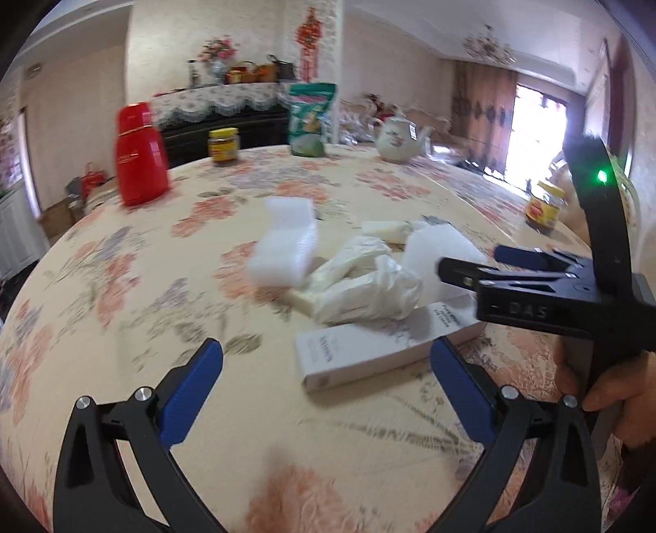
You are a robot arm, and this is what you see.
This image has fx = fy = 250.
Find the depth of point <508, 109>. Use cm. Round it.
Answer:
313
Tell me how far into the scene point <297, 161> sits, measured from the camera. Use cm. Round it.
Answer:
66
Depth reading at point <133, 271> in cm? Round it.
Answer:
25
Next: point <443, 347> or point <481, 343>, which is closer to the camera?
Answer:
point <443, 347>
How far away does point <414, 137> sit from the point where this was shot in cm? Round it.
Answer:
67
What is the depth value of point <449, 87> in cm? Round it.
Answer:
389
